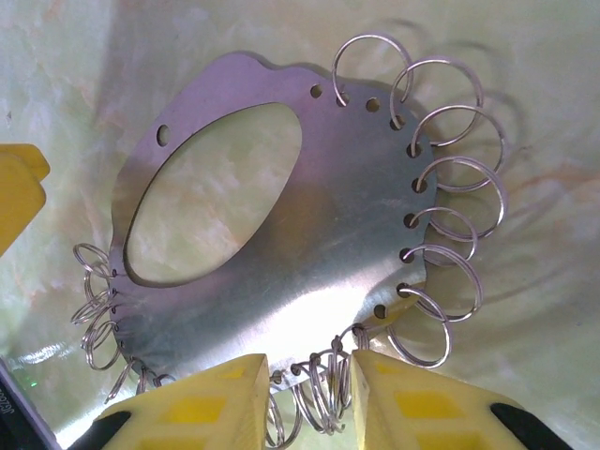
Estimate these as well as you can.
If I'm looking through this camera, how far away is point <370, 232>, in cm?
11.0 cm
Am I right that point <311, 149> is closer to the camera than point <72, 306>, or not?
yep
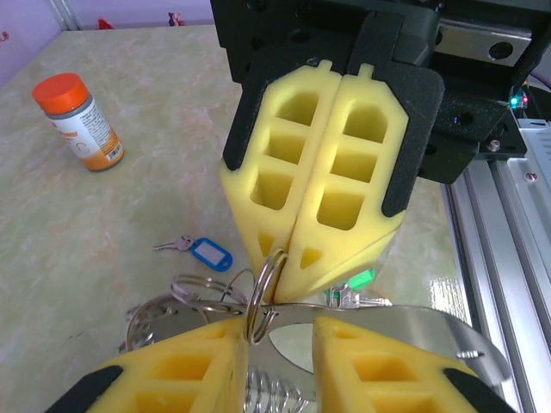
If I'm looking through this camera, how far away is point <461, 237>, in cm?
33.0 cm
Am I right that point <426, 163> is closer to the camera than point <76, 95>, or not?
yep
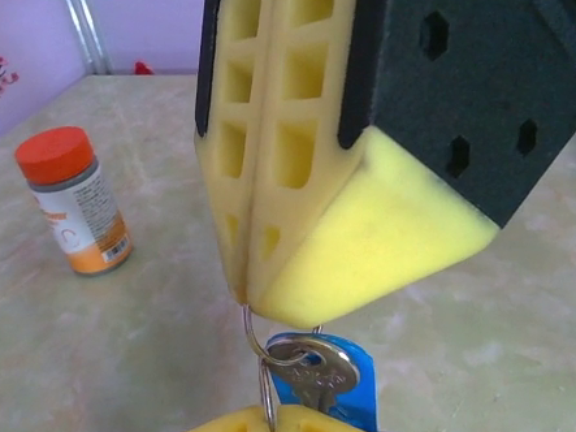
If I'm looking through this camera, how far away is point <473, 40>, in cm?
7.2 cm
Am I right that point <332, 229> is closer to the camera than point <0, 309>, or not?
yep
